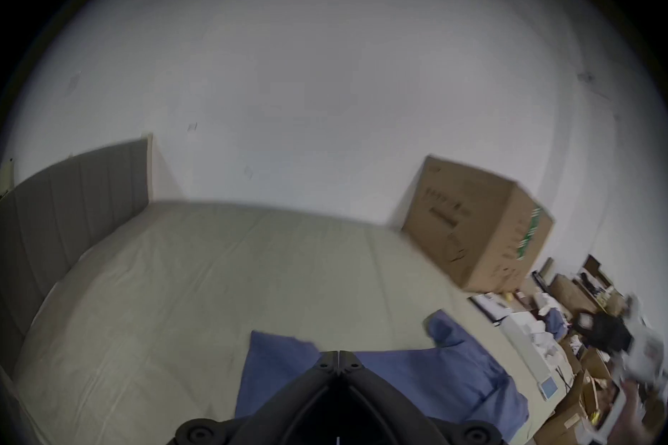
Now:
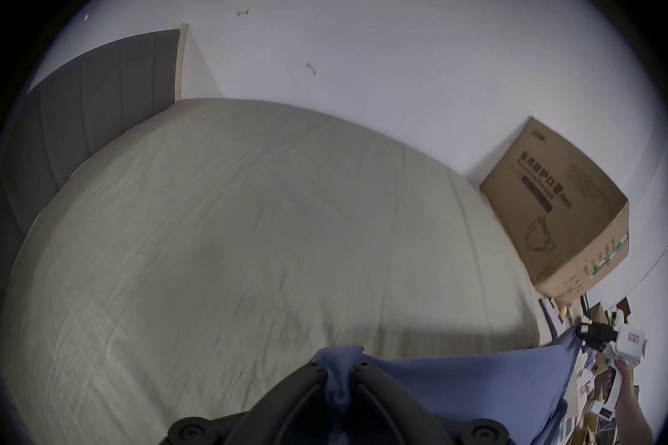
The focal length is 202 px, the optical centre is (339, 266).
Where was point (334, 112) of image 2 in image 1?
[272, 203]
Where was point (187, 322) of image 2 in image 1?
[198, 343]
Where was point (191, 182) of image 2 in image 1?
[184, 273]
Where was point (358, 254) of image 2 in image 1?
[287, 301]
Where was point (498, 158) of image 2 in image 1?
[410, 199]
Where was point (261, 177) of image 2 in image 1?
[226, 266]
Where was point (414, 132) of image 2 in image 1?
[335, 204]
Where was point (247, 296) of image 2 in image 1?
[228, 328]
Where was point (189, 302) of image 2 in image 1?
[198, 334]
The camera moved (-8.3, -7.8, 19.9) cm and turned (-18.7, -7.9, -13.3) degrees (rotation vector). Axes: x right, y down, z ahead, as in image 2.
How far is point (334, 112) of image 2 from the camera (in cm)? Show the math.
Match in image 1: (272, 203)
Lens distortion: too large to triangulate
Depth by eye ≈ 64.7 cm
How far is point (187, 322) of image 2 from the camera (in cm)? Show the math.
Match in image 1: (198, 343)
Lens distortion: too large to triangulate
Depth by eye ≈ 15.8 cm
